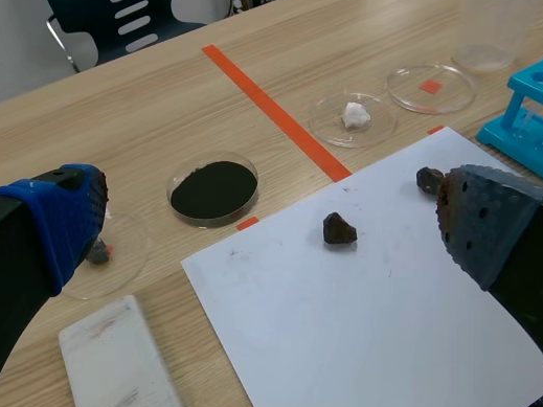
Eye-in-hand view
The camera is 11 inches above the work surface.
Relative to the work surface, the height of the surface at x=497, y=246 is 8 inches.
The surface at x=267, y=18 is 0 inches above the work surface.
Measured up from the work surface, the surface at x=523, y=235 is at 8 inches.
